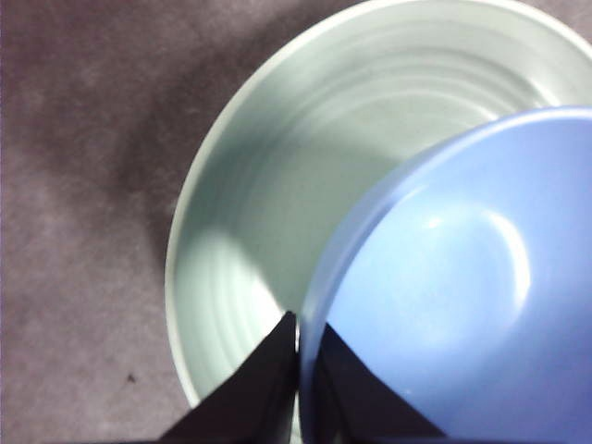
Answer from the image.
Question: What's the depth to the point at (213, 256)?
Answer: 0.149 m

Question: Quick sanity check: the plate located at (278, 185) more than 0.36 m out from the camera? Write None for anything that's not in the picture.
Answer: nope

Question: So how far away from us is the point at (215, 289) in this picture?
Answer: 0.153 m

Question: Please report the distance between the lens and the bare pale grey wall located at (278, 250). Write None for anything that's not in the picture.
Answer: None

